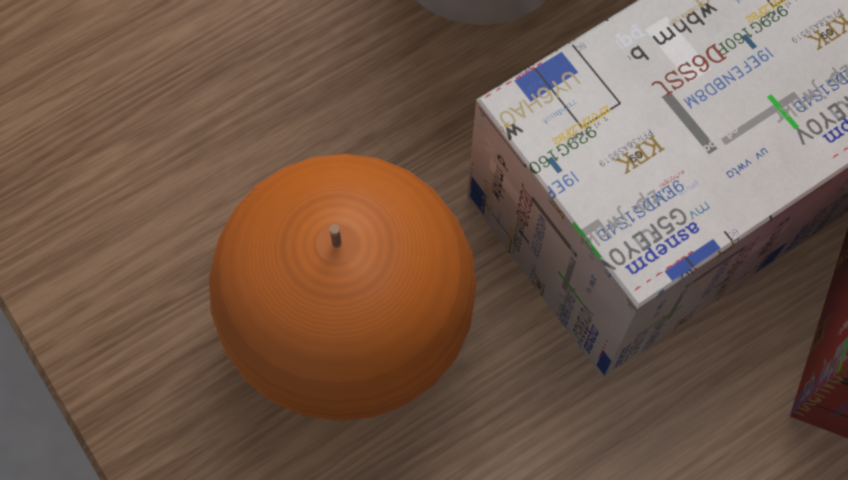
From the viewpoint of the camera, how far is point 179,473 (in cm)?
39.2

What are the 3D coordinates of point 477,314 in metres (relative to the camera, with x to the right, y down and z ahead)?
(0.016, 0.023, 0.410)

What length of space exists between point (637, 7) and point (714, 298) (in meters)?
0.092

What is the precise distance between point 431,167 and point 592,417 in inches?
3.68

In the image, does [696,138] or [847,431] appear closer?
[696,138]

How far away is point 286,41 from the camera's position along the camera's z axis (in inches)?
17.44

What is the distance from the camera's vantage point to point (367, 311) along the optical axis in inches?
13.48

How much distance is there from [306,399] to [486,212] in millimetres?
92

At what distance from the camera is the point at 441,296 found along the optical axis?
1.155ft

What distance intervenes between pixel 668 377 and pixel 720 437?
2.3cm

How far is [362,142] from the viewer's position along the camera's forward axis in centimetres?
43.0

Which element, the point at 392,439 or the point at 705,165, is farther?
the point at 392,439

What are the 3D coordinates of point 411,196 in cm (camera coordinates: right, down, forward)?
(-0.3, -1.2, 35.8)

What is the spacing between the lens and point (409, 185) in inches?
14.26

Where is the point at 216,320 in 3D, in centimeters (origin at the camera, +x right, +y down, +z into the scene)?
(-5.6, 2.2, 36.4)

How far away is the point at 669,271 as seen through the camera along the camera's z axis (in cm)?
34.3

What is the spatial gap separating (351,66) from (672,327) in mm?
133

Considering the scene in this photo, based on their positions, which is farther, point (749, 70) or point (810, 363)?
point (810, 363)

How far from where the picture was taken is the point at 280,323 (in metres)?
0.344

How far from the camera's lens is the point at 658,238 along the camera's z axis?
34.6 centimetres

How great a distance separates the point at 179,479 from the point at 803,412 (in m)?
0.181
